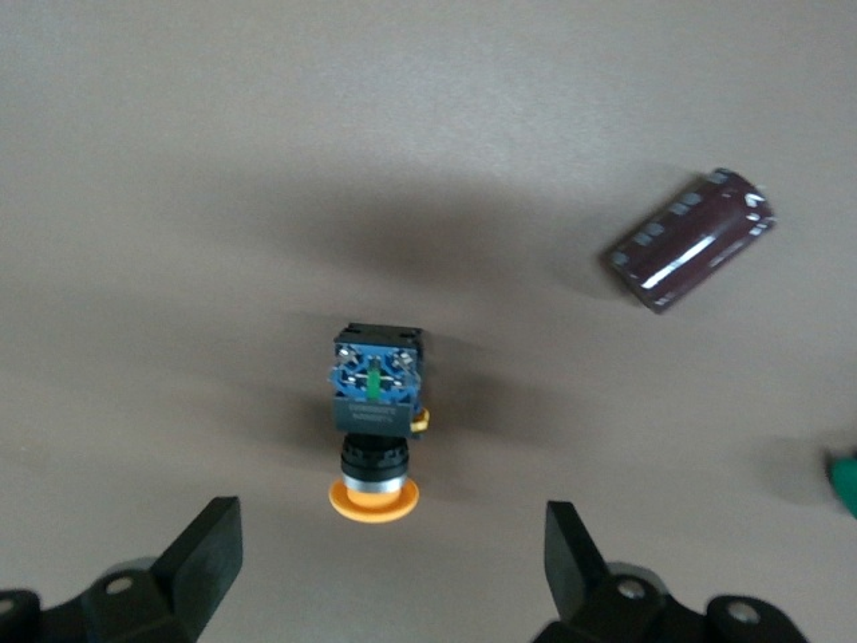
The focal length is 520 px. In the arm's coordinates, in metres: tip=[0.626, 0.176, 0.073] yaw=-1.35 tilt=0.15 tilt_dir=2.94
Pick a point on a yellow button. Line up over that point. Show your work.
Yellow button: at (374, 417)
Where the gripper would land: (411, 441)
Error right in the picture ≈ -0.015 m
Error up in the picture ≈ 0.011 m
Picture right, in the arm's axes = (cos(yaw), sin(yaw)) = (cos(-1.35), sin(-1.35)) = (0.219, -0.976)
Picture up, in the arm's axes = (-sin(yaw), cos(yaw)) = (0.976, 0.219)
Move = error right × picture right + error up × picture up = -0.015 × (0.219, -0.976) + 0.011 × (0.976, 0.219) = (0.007, 0.017) m
Target = tip + move = (0.626, 0.176) + (0.007, 0.017) = (0.633, 0.193) m
Distance to move = √(0.007² + 0.017²) = 0.018 m
Lined up already (within 0.02 m)? 0.018 < 0.02, so yes
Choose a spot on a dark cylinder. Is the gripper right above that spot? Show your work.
Dark cylinder: at (690, 240)
Where the gripper would land: (411, 441)
Error right in the picture ≈ 0.102 m
Error up in the picture ≈ 0.081 m
Picture right, in the arm's axes = (cos(yaw), sin(yaw)) = (cos(-1.35), sin(-1.35)) = (0.219, -0.976)
Picture up, in the arm's axes = (-sin(yaw), cos(yaw)) = (0.976, 0.219)
Move = error right × picture right + error up × picture up = 0.102 × (0.219, -0.976) + 0.081 × (0.976, 0.219) = (0.101, -0.082) m
Target = tip + move = (0.626, 0.176) + (0.101, -0.082) = (0.727, 0.094) m
Distance to move = √(0.101² + (-0.082)²) = 0.130 m
Lined up (within 0.02 m)? 0.130 ≥ 0.02, so no
